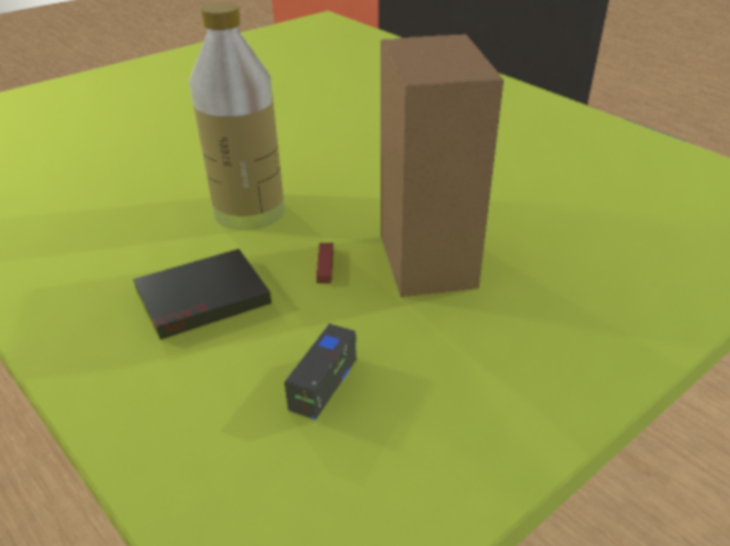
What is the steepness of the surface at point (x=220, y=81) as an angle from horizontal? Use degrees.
60
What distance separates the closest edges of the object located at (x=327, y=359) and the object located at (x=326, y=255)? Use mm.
86
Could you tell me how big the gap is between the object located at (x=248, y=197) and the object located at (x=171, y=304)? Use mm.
50
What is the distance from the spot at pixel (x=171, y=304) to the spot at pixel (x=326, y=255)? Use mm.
138
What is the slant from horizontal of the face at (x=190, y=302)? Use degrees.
0
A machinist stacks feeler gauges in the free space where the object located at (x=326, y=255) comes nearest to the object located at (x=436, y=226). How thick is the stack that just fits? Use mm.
45
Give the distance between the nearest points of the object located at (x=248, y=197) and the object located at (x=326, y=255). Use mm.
65
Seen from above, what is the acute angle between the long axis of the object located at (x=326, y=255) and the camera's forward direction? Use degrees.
1
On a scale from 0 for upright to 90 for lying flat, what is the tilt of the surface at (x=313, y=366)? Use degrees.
90
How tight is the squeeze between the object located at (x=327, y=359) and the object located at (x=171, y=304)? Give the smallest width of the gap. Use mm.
77
